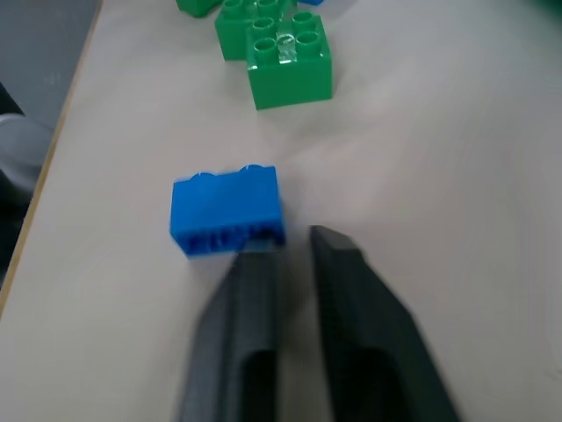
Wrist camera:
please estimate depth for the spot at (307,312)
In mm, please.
Approximately 89 mm.
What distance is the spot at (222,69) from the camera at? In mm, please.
It's roughly 166 mm from the lens.
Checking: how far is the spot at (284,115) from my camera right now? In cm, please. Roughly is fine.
Its depth is about 14 cm.
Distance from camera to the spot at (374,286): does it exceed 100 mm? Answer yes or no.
no
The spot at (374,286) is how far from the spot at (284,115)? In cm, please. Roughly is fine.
My estimate is 9 cm.
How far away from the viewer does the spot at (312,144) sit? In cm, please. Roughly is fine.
Roughly 13 cm from the viewpoint.
